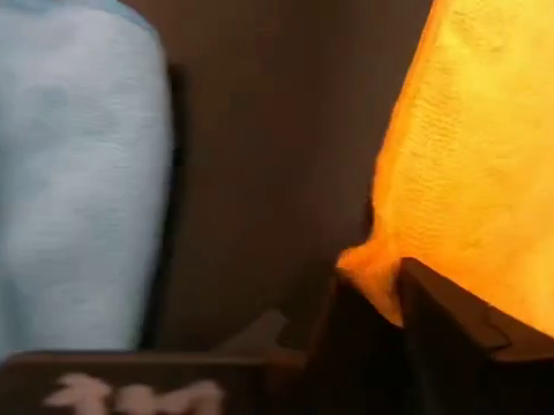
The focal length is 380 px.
Prompt: If a crop mistakenly cut the part of the soft orange microfiber cloth @ column 534, row 194 out of the photo, which half was kept, right or left?
1) right
2) left
Response: 2)

Prompt: Panning which way, right or left, would bring the pale blue towel @ column 66, row 120 through the centre of the view before it exits?
1) right
2) left
Response: 2)

